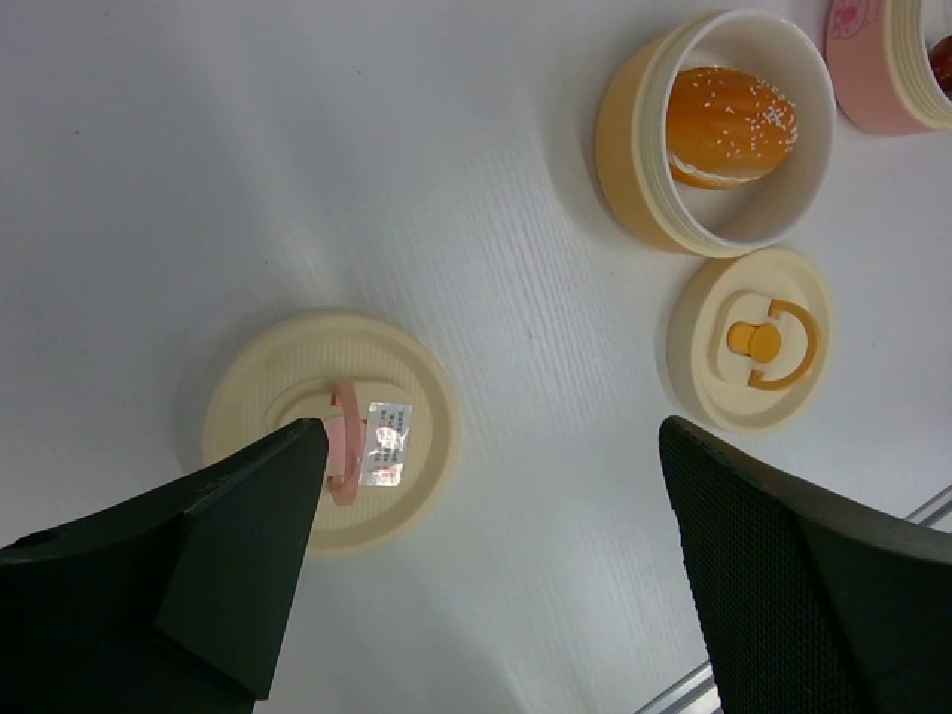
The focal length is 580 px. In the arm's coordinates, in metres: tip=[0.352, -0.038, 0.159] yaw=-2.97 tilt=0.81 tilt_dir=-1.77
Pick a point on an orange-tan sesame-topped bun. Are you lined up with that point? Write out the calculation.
Orange-tan sesame-topped bun: at (732, 125)
Spot straight below the gripper: (392, 367)
Offset right in the picture ≈ 0.151 m
Offset up in the picture ≈ 0.108 m
Picture right, in the arm's axes = (cos(yaw), sin(yaw)) = (cos(-2.97), sin(-2.97)) = (-0.985, -0.171)
Picture up, in the arm's axes = (-sin(yaw), cos(yaw)) = (0.171, -0.985)
Move = offset right * picture right + offset up * picture up = 0.151 * (-0.985, -0.171) + 0.108 * (0.171, -0.985) = (-0.130, -0.132) m
Goal = tip + move = (0.352, -0.038) + (-0.130, -0.132) = (0.222, -0.170) m
Distance to move = sqrt((-0.130)^2 + (-0.132)^2) = 0.185 m
Lined up (within 0.02 m)? 0.185 >= 0.02, so no
